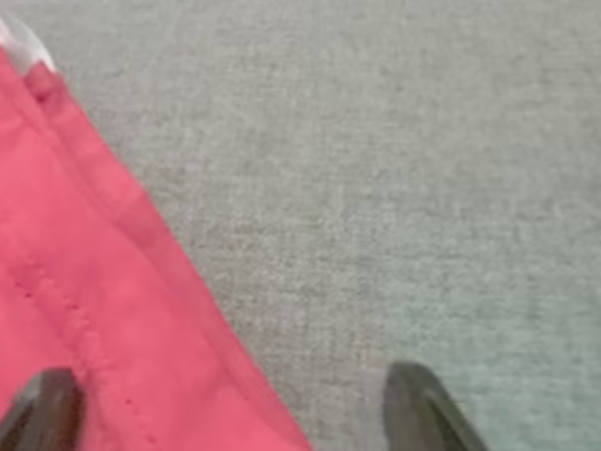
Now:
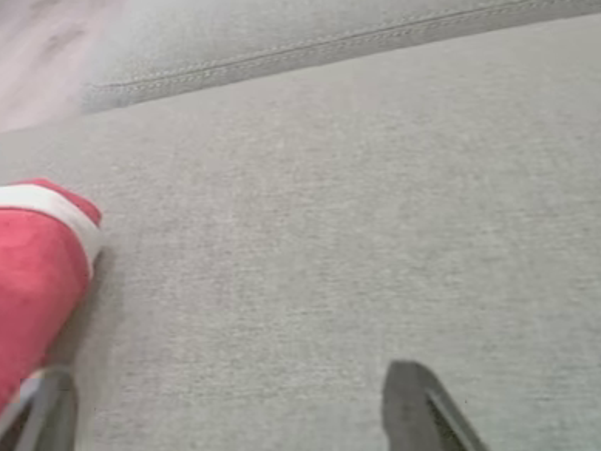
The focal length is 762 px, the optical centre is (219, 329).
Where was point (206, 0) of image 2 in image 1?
out of view
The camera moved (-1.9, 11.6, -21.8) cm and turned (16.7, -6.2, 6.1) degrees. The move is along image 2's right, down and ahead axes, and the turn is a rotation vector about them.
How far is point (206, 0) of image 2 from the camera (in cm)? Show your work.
Same point in image 1: out of view, so can't triangulate
Estimated depth ≈ 61.1 cm
